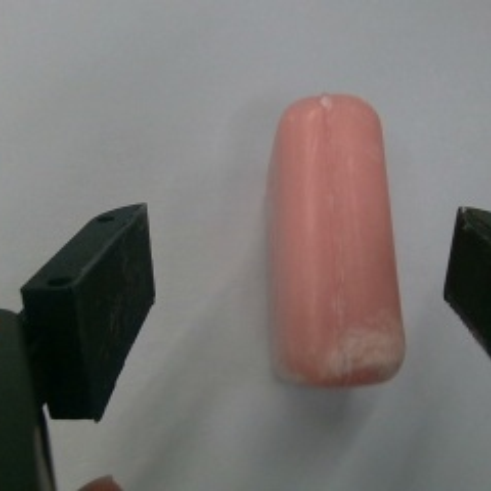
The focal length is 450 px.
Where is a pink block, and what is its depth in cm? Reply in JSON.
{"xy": [334, 246], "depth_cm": 11.0}
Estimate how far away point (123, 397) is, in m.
0.14
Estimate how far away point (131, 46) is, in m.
0.18
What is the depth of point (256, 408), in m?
0.15
